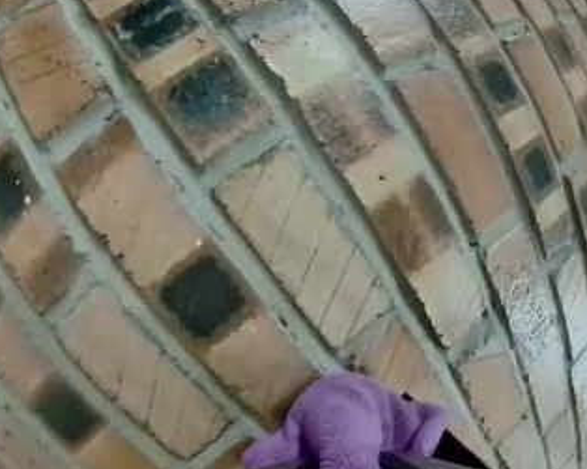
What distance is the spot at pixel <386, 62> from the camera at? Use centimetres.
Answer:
16.2 centimetres.
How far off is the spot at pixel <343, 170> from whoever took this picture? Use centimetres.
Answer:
15.7 centimetres.
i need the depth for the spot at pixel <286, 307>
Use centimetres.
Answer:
15.1 centimetres.
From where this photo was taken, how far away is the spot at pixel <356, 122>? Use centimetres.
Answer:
15.8 centimetres.
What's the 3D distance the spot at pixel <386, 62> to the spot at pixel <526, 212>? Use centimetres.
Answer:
14.5 centimetres.
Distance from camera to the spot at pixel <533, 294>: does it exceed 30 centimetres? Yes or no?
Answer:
No.
